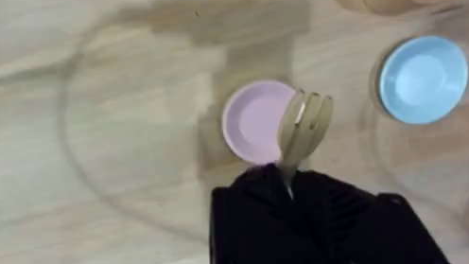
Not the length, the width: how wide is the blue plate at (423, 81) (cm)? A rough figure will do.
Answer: 8 cm
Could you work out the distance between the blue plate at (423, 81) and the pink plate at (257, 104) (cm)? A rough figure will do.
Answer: 15 cm
